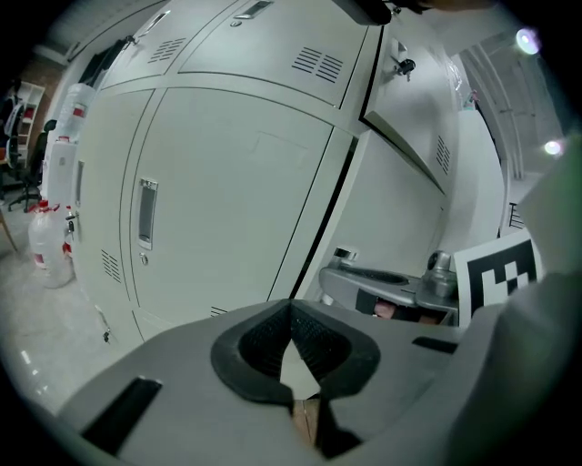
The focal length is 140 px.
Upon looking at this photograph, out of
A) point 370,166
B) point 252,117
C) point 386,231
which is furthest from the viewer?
point 386,231

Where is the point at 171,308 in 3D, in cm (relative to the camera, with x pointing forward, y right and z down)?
(19.2, -22.7, 14.7)

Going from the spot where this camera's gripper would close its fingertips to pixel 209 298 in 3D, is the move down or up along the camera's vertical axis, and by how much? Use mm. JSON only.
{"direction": "down", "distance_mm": 54}

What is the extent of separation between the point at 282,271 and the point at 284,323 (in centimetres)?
10.2

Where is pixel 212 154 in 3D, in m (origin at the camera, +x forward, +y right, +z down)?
(0.142, -0.096, -0.096)

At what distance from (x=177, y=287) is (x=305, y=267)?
21.3cm

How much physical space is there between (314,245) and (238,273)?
114 millimetres

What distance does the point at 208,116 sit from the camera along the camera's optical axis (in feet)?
0.419

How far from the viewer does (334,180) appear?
0.543 feet

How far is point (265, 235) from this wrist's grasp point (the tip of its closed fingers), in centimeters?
9.1

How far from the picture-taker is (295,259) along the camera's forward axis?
18.7 cm

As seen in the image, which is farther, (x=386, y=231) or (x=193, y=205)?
(x=386, y=231)

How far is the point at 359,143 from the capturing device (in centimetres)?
15.4

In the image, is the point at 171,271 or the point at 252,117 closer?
the point at 252,117

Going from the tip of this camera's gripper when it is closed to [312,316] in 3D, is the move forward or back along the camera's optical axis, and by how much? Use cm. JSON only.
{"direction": "back", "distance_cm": 3.6}

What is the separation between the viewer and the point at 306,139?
149mm

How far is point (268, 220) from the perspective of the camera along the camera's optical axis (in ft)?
0.559

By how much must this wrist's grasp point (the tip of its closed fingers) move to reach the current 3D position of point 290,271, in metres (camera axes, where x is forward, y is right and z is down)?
(0.081, -0.008, 0.003)

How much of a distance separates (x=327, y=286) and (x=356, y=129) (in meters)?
0.201

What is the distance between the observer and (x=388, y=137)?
0.157 meters

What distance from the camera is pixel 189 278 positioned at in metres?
0.180

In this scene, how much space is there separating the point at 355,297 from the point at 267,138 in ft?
0.624

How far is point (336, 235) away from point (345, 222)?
20 millimetres

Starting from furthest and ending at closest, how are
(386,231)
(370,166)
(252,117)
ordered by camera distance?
(386,231)
(370,166)
(252,117)

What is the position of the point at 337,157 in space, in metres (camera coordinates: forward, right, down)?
(0.158, 0.060, -0.096)

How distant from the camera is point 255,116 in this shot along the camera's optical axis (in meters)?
0.136

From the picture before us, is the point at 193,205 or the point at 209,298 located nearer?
the point at 193,205
